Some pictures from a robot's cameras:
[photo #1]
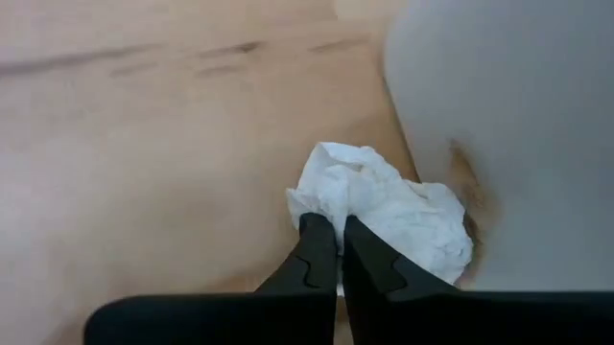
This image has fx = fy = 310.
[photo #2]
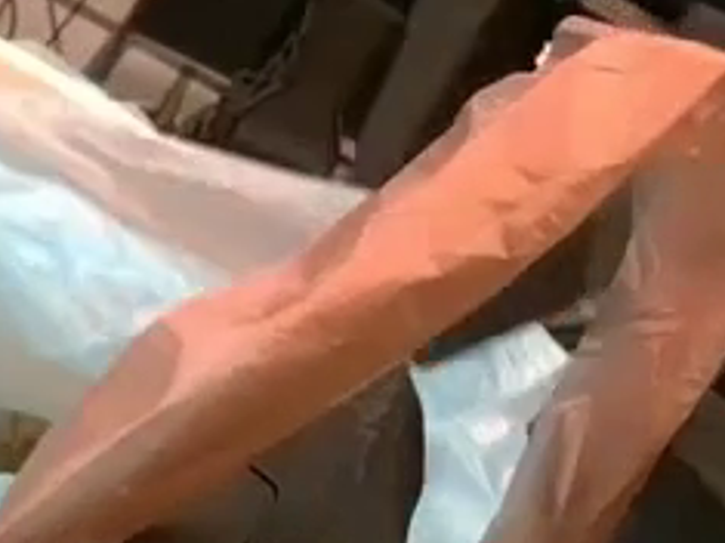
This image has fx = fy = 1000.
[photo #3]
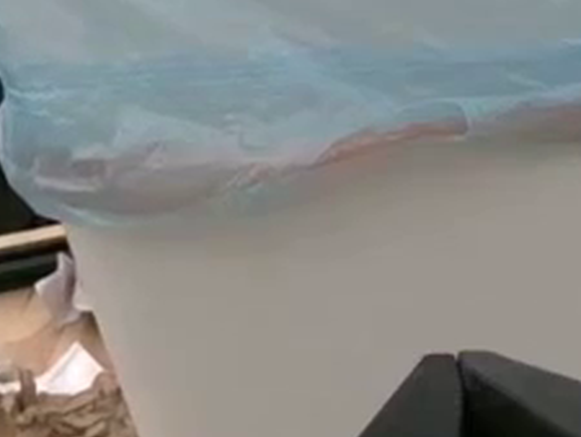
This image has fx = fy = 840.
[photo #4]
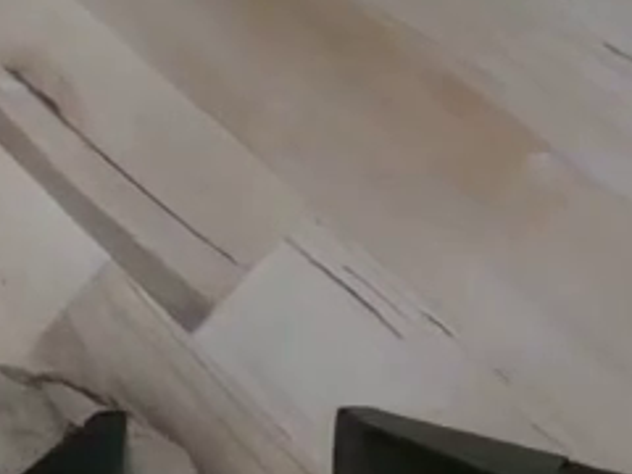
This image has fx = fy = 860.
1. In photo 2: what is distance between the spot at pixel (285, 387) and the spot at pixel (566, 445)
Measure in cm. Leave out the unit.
2.6
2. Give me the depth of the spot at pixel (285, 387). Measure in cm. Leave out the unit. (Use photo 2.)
7.1
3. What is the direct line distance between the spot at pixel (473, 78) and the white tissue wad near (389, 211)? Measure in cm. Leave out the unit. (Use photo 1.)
5.4
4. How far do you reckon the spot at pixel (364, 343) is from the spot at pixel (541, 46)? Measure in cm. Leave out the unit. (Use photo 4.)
7.8
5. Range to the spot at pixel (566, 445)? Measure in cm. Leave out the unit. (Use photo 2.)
8.4
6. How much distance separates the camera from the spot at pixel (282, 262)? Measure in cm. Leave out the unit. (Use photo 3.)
25.2
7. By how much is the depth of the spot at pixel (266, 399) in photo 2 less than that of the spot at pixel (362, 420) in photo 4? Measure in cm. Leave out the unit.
3.1
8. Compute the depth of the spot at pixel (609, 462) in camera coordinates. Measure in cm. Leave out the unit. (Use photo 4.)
18.8
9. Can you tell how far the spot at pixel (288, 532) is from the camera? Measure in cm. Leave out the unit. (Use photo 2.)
6.5
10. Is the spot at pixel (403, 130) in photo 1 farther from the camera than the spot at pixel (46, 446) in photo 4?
No.
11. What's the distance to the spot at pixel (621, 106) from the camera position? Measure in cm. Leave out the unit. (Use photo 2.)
7.4
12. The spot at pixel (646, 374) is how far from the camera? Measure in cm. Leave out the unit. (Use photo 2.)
8.1
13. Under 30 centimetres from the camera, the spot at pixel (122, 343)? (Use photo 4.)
Yes.
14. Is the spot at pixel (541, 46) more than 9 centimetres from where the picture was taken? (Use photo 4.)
Yes.
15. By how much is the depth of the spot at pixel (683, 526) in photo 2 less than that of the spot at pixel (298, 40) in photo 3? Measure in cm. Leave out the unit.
14.8
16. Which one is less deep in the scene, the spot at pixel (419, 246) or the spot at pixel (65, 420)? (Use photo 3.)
spot at pixel (419, 246)
